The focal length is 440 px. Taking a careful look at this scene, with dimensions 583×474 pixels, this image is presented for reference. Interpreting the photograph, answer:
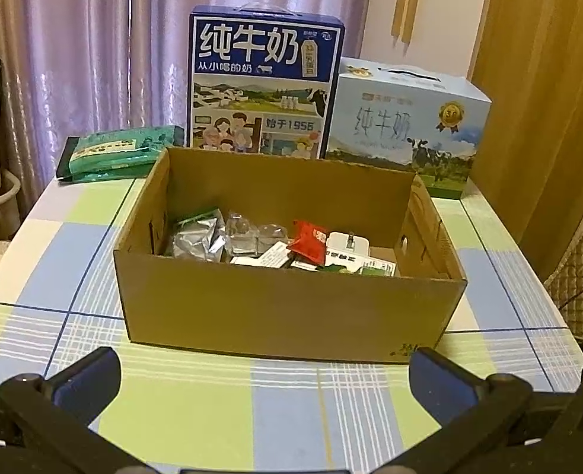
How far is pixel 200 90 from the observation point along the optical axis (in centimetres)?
63.3

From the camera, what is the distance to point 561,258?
1093 millimetres

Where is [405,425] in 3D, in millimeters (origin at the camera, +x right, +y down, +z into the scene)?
(117, 190, 409)

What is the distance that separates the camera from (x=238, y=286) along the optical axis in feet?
1.29

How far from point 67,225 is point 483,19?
2.669ft

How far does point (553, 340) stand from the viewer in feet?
1.72

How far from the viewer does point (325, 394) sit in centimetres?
43.2

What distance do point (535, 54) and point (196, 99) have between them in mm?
681

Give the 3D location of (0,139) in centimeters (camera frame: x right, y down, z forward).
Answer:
(-115.3, -39.6, 145.9)

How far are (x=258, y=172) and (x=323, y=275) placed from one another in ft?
0.72

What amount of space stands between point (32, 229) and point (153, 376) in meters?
0.32

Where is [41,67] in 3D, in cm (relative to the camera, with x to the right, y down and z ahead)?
(-93.4, -64.9, 138.8)

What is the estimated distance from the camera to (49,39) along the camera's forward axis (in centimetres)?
133.5

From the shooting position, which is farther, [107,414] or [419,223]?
[419,223]

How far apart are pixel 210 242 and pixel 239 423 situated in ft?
0.77

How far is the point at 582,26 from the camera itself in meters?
0.72

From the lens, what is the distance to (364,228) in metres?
0.61

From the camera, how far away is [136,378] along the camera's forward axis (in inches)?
16.22

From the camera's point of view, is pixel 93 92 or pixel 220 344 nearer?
pixel 220 344

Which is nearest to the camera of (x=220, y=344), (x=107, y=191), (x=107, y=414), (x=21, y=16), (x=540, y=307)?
(x=107, y=414)

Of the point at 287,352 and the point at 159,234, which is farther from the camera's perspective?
the point at 159,234

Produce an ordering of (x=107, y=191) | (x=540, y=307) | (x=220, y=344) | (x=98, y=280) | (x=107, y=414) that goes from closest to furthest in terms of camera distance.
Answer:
(x=107, y=414) → (x=220, y=344) → (x=98, y=280) → (x=540, y=307) → (x=107, y=191)

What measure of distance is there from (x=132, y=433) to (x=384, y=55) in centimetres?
123.0
